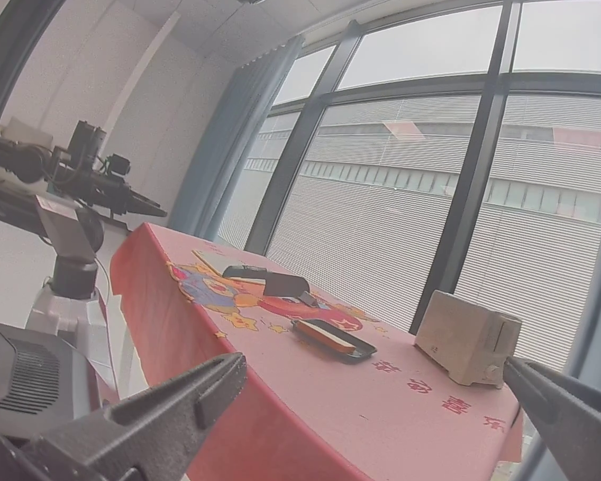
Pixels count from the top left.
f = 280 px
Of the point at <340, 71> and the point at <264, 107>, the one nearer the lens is the point at <340, 71>.
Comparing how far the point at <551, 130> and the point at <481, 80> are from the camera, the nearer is the point at <551, 130>.
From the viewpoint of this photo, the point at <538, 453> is 44.6 cm away.
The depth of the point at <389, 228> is 127.8 cm.
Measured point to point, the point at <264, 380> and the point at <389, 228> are 109.6 cm apart.
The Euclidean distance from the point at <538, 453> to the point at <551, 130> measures 113.3 cm.
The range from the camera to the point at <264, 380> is 31.4 cm.
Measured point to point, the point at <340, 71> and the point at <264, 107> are 88.7 cm apart.
